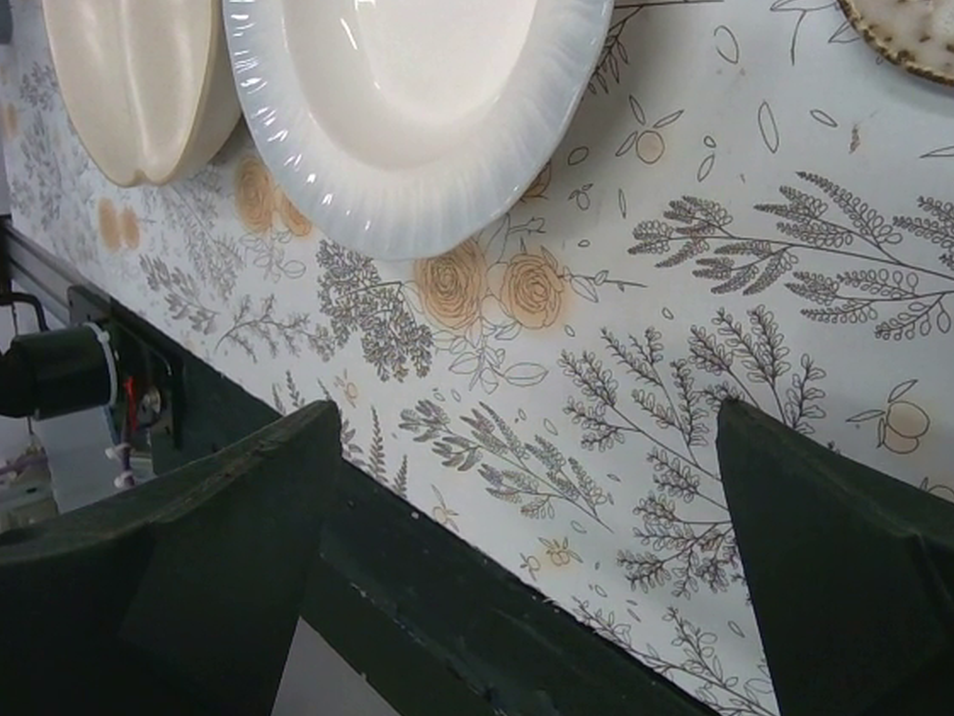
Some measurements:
[request] Determine the left-right offset of the glossy white plate at pixel (415,50) from the fingertips.
[reply] Left by 41 millimetres.
[request] Along the approach direction, how far must the gripper still advance to reach the glossy white plate at pixel (415,50)?
[reply] 143 millimetres.
